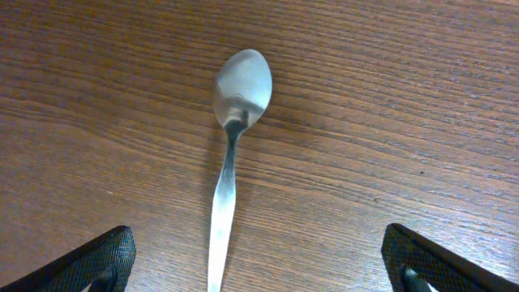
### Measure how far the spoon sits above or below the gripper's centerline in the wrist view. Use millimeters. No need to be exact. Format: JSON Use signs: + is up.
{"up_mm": 41}

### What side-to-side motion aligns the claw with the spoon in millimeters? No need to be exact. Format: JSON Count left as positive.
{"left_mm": 8}

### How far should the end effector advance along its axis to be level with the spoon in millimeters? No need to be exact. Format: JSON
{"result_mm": 52}

